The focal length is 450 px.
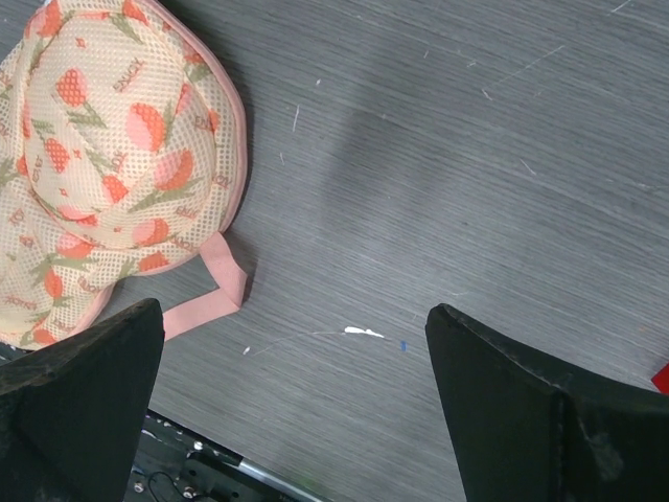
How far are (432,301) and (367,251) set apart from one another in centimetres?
5.4

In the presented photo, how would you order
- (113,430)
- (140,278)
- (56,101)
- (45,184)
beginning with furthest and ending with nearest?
(140,278)
(45,184)
(56,101)
(113,430)

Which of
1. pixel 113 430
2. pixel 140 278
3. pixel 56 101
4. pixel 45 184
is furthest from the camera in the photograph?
pixel 140 278

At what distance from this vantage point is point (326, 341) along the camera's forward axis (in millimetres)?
322

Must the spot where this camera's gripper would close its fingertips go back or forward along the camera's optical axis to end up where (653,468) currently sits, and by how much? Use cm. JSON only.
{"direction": "back", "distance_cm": 8.9}

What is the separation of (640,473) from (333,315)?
0.26 metres

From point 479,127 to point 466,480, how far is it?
0.663ft

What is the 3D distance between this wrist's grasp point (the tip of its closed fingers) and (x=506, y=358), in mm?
72

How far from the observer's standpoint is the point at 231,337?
33.4 centimetres

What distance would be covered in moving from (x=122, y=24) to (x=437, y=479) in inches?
14.53

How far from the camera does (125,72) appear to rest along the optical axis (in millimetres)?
248

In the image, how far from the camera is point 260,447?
1.185 ft

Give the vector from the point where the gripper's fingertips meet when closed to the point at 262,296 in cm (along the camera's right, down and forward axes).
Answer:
(-3.8, 1.3, 17.1)

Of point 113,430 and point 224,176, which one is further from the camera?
point 224,176

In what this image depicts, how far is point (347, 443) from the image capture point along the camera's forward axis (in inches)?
13.62

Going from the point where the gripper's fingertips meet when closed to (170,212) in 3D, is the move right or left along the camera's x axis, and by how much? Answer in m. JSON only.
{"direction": "left", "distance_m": 0.089}

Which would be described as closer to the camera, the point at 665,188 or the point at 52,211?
the point at 665,188

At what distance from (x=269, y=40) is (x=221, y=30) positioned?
0.101 ft

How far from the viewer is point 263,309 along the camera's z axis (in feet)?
1.06

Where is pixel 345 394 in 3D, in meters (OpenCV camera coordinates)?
(0.008, 0.106, 0.333)

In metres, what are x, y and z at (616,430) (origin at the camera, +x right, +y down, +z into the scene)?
(0.038, 0.024, 0.063)

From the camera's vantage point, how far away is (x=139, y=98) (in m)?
0.25

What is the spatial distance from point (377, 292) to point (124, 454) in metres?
0.21

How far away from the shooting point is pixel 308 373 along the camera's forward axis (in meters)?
0.33

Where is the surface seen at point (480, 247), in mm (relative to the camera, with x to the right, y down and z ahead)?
(89, -2, 285)

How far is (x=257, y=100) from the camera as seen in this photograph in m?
0.28

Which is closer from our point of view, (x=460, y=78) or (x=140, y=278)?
(x=460, y=78)
